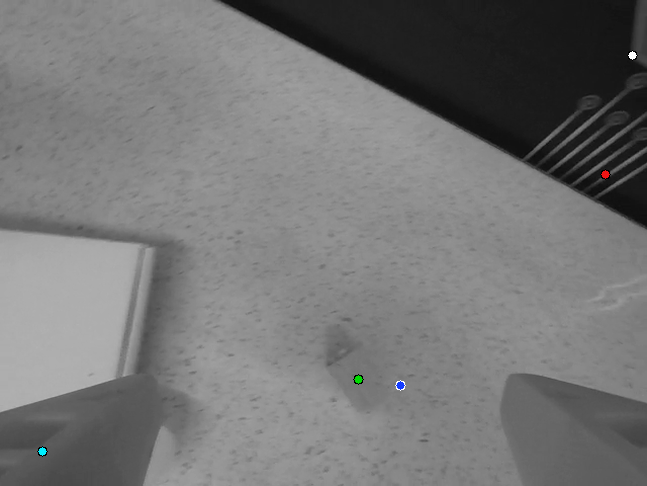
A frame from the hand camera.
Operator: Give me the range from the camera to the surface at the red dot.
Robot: 48.9 centimetres
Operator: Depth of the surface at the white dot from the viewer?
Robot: 38.3 centimetres
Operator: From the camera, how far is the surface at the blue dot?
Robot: 29.9 centimetres
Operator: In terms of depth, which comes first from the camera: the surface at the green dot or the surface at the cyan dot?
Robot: The surface at the cyan dot
